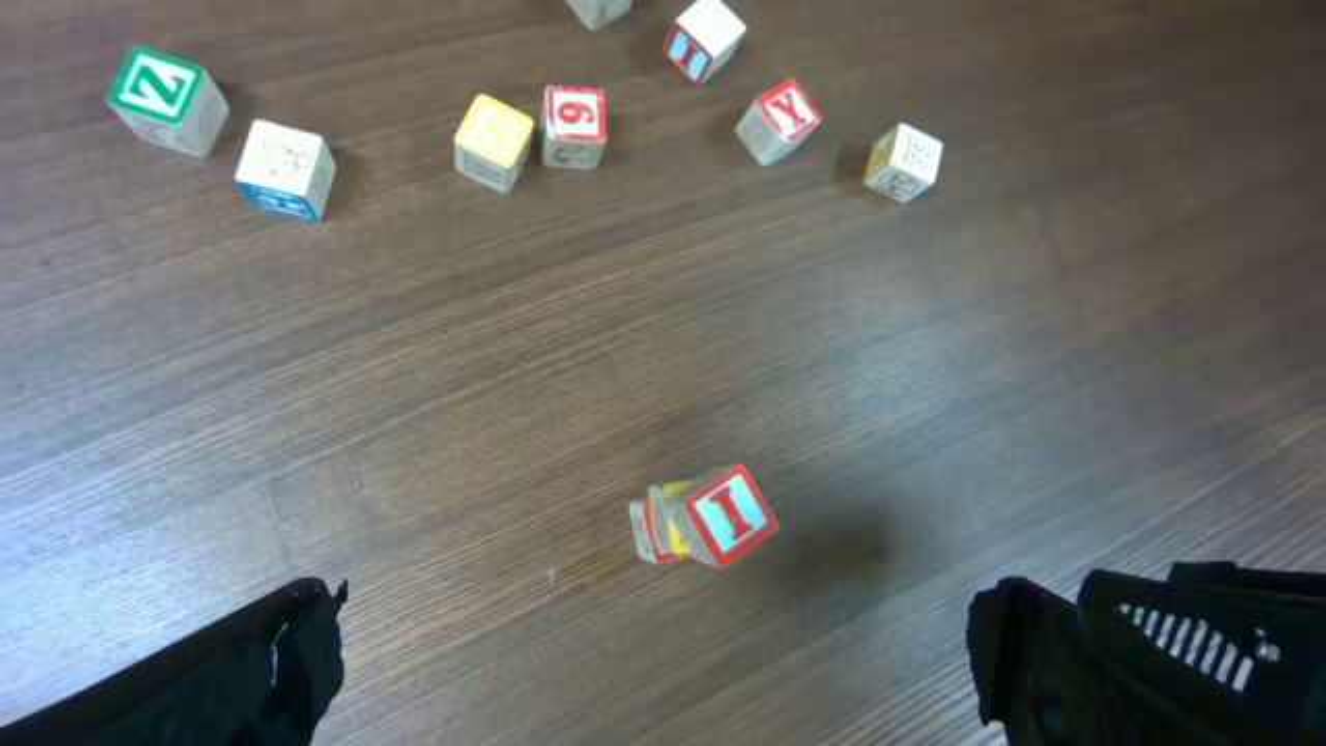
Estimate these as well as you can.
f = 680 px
Which of the small wooden cube at (908, 152) or the red-framed square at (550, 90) could be slid left, as the camera sees it, without getting any closer to the other?
=> the red-framed square
If the robot clears objects from right to left in the image, which does it pick first, the red-framed square or the small wooden cube at (908, 152)?
=> the small wooden cube
